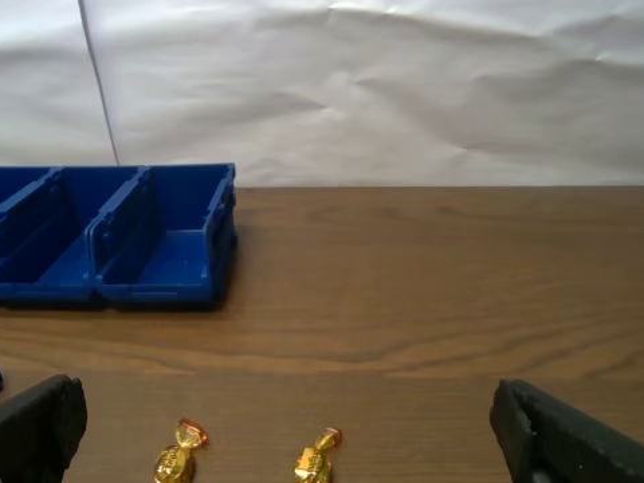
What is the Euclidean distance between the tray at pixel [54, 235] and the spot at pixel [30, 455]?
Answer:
Roughly 437 mm
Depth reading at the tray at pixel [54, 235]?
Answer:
Roughly 444 mm
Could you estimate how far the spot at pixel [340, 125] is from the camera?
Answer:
Roughly 567 mm
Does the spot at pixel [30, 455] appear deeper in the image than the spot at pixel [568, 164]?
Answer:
Nope
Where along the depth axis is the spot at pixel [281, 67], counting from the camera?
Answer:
Roughly 530 mm
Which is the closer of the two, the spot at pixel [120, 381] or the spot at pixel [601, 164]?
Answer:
The spot at pixel [120, 381]
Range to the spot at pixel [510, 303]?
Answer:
Roughly 394 mm
